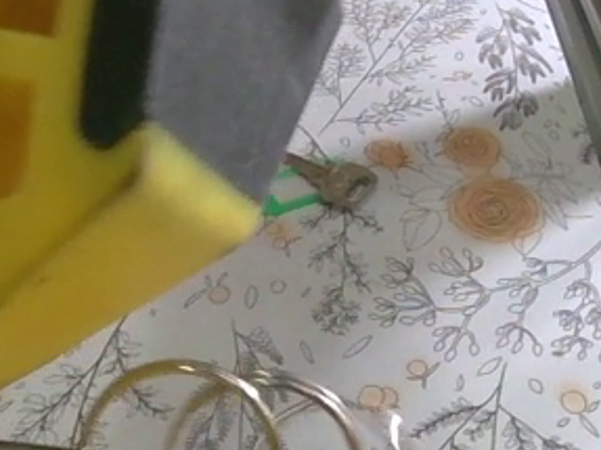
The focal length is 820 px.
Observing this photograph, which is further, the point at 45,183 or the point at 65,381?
the point at 65,381

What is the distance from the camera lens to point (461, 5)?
1.505 feet

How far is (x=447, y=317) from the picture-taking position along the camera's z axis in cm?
30.3

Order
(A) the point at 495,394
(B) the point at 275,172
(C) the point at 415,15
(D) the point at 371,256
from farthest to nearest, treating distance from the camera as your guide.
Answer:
1. (C) the point at 415,15
2. (D) the point at 371,256
3. (A) the point at 495,394
4. (B) the point at 275,172

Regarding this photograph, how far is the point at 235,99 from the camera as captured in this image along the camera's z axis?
3.00 inches

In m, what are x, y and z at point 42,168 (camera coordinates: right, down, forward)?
(-0.020, -0.004, 0.064)

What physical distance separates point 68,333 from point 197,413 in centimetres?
20.5

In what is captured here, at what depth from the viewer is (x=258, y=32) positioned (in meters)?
0.077

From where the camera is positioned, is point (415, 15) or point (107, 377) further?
point (415, 15)

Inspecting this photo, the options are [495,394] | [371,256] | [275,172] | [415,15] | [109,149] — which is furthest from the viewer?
[415,15]

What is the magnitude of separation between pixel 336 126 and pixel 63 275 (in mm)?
322

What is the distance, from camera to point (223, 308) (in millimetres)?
310

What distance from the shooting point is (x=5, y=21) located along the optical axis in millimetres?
70

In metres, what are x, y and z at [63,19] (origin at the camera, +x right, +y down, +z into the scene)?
(-0.018, -0.015, 0.062)

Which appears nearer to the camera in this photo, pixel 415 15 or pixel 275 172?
pixel 275 172

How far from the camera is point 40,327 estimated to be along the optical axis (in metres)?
0.076

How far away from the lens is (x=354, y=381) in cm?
28.4

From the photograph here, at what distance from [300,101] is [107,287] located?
1.32 inches

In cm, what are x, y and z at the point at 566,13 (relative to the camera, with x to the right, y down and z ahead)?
(14.9, -11.8, 45.0)

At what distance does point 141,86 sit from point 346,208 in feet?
0.942

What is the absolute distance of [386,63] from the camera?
0.420 meters

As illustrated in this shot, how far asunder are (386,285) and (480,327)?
0.040 m
